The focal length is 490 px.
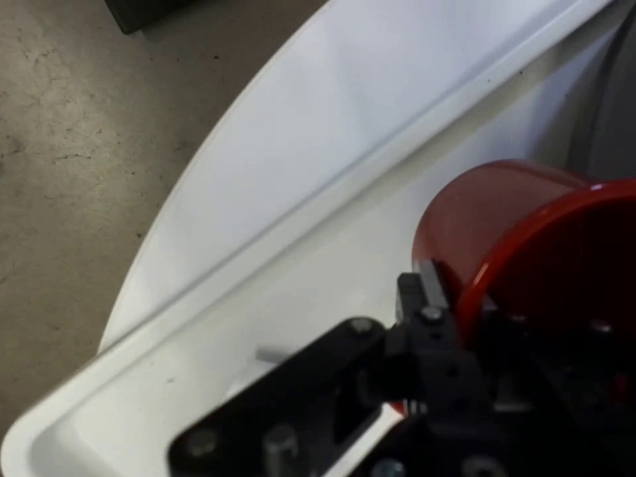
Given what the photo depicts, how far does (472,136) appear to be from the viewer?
26.6cm

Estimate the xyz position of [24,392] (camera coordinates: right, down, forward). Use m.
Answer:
(-0.639, 0.337, 1.107)

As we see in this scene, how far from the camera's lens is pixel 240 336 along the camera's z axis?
277 millimetres

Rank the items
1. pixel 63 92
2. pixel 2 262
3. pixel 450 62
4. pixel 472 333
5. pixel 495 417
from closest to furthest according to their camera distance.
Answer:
1. pixel 495 417
2. pixel 472 333
3. pixel 450 62
4. pixel 63 92
5. pixel 2 262

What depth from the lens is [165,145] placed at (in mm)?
990

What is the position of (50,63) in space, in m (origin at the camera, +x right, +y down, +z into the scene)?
(-0.488, -0.319, 0.924)

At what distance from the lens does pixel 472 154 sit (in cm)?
26.8

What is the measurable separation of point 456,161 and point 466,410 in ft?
0.666

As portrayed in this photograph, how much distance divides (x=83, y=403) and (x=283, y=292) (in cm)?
12.4

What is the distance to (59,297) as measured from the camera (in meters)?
1.058

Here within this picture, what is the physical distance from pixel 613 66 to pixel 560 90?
5.7cm

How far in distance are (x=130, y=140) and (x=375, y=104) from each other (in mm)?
833

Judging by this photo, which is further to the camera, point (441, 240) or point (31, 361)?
point (31, 361)

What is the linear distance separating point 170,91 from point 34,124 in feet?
0.846

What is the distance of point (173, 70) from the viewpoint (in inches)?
37.41

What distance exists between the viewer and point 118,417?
0.922 feet

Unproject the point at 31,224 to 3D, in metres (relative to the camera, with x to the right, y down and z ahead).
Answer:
(-0.568, -0.028, 1.008)

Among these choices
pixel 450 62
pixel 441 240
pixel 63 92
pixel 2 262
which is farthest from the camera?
pixel 2 262

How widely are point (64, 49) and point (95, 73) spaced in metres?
0.062

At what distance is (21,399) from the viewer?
43.75 inches

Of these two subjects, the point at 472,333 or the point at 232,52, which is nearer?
the point at 472,333

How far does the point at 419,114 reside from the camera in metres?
0.258

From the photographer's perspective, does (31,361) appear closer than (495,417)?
No
